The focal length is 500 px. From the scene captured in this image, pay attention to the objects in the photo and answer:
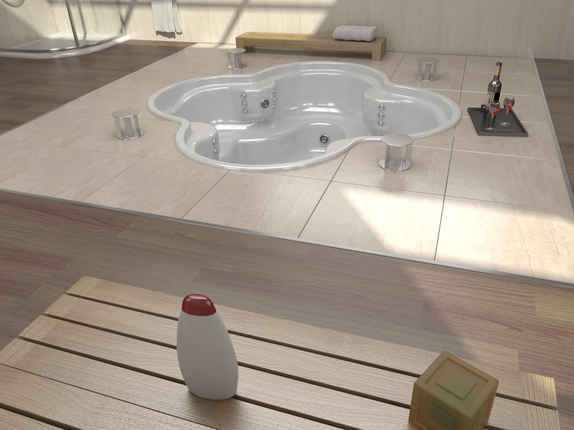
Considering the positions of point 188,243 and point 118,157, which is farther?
point 118,157

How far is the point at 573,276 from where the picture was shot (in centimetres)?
163

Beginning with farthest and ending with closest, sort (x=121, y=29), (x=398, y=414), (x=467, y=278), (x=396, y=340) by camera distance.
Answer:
(x=121, y=29) > (x=467, y=278) > (x=396, y=340) > (x=398, y=414)

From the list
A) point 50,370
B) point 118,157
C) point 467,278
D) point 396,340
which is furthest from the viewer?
point 118,157

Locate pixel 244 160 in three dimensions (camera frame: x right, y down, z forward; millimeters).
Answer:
(-330, -416, 3824)

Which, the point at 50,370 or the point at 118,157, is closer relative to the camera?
the point at 50,370

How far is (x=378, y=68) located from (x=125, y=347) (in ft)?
10.5

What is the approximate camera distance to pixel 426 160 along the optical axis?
242 cm

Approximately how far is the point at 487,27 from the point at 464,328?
3315 millimetres

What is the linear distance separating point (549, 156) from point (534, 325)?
1274mm

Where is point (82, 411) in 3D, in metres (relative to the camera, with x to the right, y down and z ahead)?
(-0.40, 0.39, 0.98)

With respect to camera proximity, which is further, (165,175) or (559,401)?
(165,175)

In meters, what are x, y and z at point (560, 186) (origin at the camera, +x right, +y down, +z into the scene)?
(1.19, -0.12, 2.15)

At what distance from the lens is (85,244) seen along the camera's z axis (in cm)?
189

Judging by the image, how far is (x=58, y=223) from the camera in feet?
6.65

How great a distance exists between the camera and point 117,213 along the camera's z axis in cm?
208

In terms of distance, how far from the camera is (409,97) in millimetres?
3384

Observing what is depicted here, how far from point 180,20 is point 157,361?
433 cm

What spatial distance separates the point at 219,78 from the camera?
3758 mm

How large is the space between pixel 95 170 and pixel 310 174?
1.06 metres

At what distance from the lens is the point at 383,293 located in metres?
1.59

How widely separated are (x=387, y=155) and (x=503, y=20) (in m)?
2.38

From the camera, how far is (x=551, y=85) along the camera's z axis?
3370 mm
